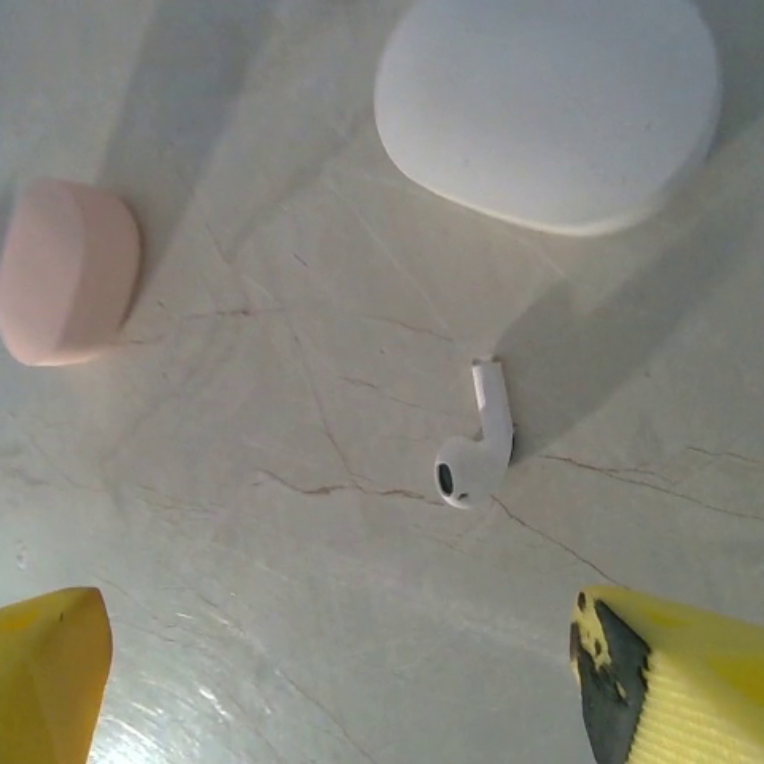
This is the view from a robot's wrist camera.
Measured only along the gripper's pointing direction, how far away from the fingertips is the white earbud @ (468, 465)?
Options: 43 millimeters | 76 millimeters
43 millimeters
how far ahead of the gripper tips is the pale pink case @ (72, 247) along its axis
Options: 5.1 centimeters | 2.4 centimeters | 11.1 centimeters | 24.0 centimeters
11.1 centimeters
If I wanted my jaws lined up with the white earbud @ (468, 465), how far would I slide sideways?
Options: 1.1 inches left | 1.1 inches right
1.1 inches right
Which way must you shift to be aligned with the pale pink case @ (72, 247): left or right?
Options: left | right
left
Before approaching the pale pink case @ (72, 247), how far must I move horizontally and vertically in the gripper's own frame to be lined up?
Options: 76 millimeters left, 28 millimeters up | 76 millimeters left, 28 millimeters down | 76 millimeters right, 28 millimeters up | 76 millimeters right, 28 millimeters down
76 millimeters left, 28 millimeters up
